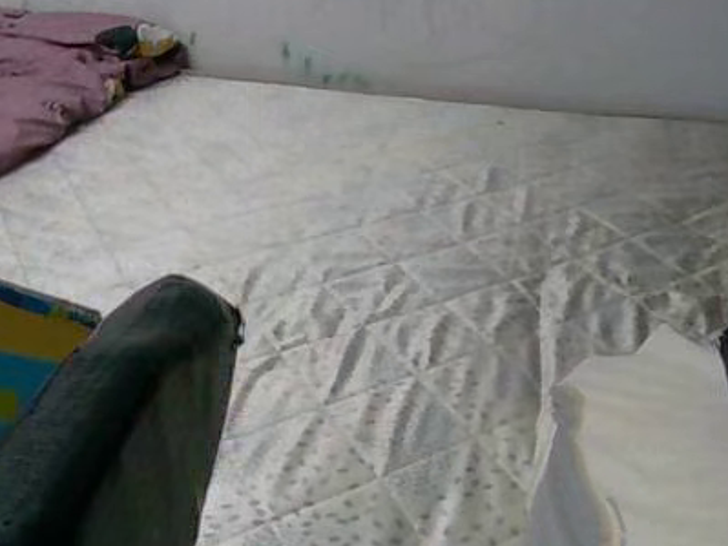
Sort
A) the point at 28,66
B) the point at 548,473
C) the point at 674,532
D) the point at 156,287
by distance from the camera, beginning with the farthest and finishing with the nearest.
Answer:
1. the point at 28,66
2. the point at 548,473
3. the point at 674,532
4. the point at 156,287

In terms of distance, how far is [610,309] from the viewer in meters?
0.797

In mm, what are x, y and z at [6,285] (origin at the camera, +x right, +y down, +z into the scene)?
(-111, 4, 242)

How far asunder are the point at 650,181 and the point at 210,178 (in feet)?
2.061

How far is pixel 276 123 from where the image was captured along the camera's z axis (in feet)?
4.112

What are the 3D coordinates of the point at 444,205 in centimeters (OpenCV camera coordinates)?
(10.9, -9.0, 100.5)

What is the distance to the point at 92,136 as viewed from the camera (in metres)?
1.233

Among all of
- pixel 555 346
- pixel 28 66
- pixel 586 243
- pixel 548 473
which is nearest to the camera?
pixel 548 473

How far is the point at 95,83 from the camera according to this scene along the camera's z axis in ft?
4.322

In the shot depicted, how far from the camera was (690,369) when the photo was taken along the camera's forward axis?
1.685 ft

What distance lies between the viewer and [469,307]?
81.0cm

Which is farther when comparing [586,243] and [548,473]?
[586,243]

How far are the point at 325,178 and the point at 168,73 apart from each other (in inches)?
21.02

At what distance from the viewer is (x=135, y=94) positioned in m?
1.378

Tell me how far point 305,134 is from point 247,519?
2.461 feet

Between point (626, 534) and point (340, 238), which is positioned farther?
point (340, 238)

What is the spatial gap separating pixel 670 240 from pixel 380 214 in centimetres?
37.1

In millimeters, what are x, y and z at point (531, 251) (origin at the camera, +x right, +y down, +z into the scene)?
(205, -26, 901)

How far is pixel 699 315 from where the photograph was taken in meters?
0.783

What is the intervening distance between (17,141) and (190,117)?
0.874ft

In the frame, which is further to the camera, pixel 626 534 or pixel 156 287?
pixel 626 534

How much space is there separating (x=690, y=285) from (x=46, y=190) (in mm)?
858

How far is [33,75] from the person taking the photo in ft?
4.409
